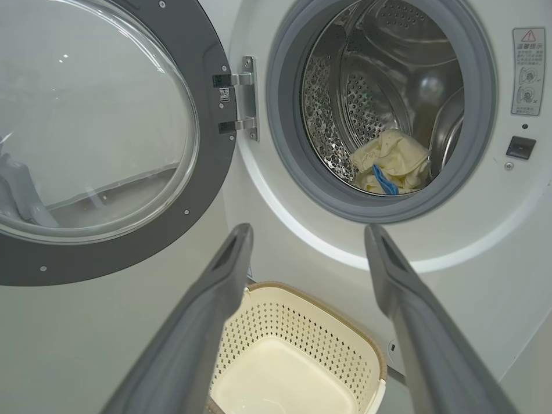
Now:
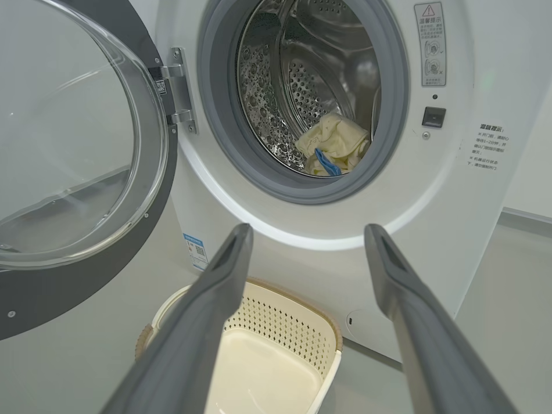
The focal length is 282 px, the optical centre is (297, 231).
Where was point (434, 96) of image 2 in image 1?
[524, 126]
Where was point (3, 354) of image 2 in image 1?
[52, 332]
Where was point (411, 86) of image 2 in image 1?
[498, 112]
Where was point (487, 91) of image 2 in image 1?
out of view
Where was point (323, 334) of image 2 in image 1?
[365, 358]
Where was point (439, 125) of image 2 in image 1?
[526, 157]
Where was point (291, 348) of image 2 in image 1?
[327, 366]
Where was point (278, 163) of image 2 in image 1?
[332, 176]
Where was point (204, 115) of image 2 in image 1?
[267, 123]
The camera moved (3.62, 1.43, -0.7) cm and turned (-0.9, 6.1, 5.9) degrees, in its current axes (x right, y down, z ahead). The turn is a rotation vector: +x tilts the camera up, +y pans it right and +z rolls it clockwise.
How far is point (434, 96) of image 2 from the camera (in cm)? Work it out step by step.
Match in image 1: (524, 126)
Lens distortion: too large to triangulate
Depth ≈ 29.8 cm
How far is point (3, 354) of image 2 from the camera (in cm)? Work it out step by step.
Match in image 1: (52, 332)
Lens distortion: too large to triangulate
Depth ≈ 53.6 cm
